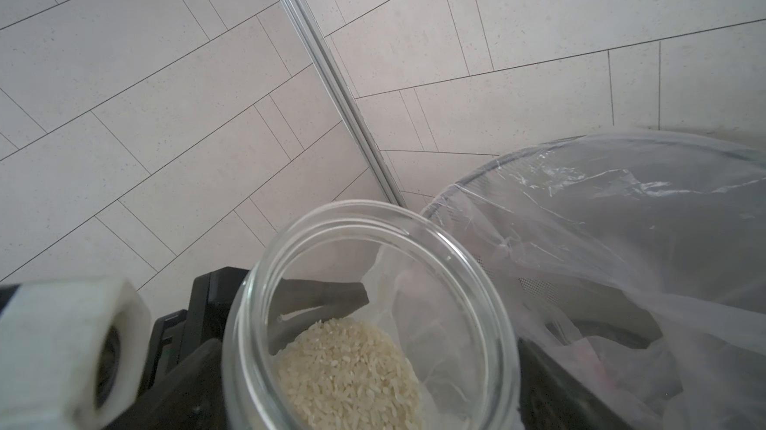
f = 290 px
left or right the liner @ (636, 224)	right
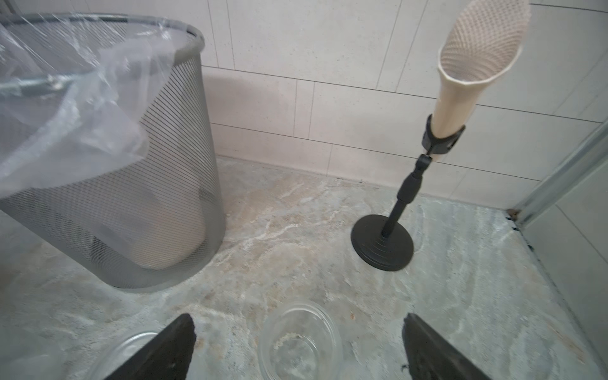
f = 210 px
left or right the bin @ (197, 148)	left
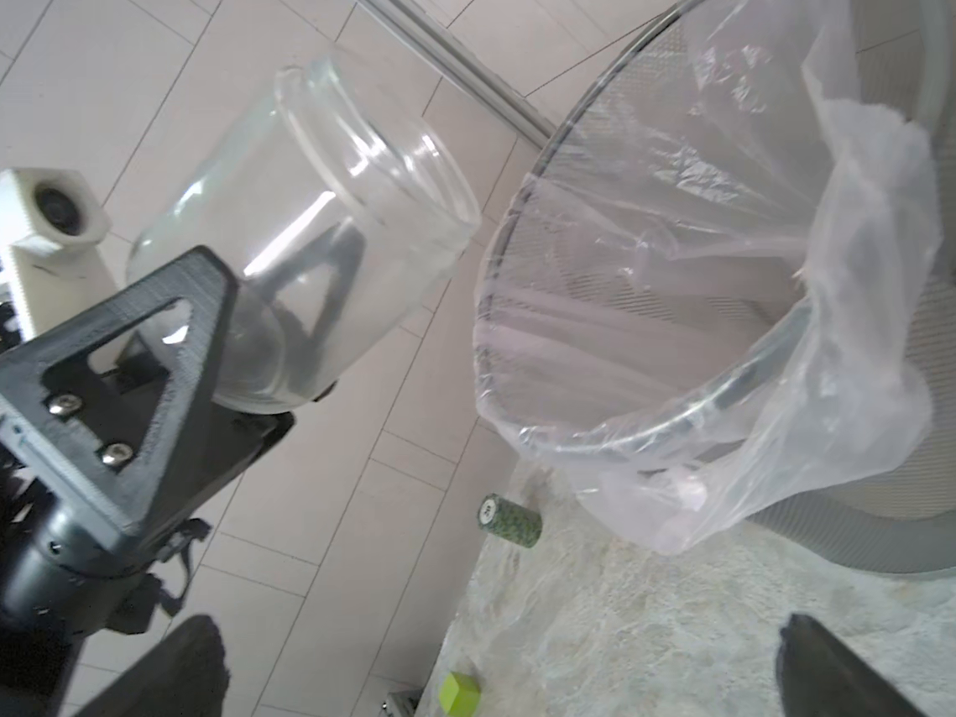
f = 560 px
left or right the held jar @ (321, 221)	left
